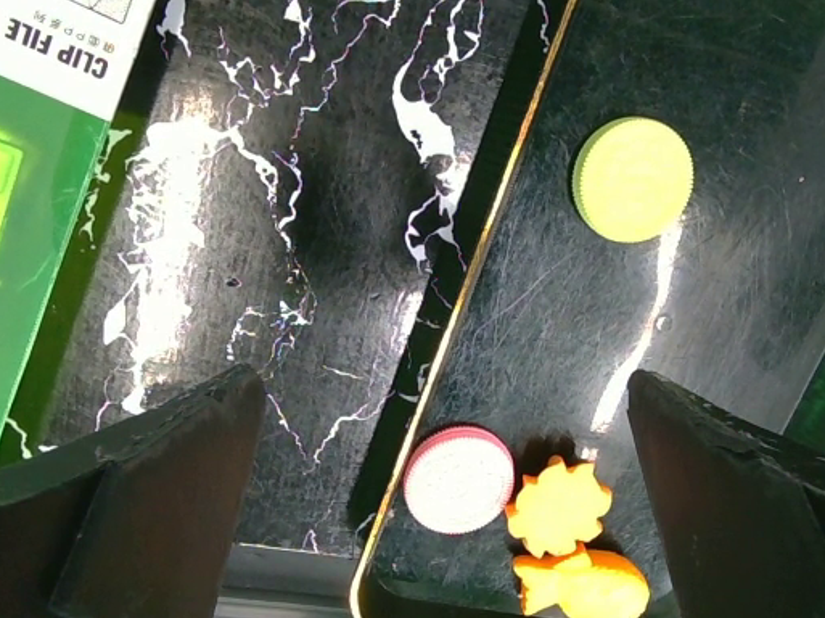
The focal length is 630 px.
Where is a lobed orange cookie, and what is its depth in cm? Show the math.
Position in the image: (557, 509)
Opposite edges: (517, 537), (596, 481)
Size in the image = sqrt((596 - 517)^2 + (537 - 481)^2) = 97 px
Physical size ≈ 3.9 cm
Distance = focal length * physical size / size in the image = 630 * 3.9 / 97 = 25.3 cm
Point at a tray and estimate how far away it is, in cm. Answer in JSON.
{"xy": [800, 52], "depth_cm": 23.3}
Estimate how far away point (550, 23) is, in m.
0.214
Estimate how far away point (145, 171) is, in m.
0.204
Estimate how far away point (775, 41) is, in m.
0.230
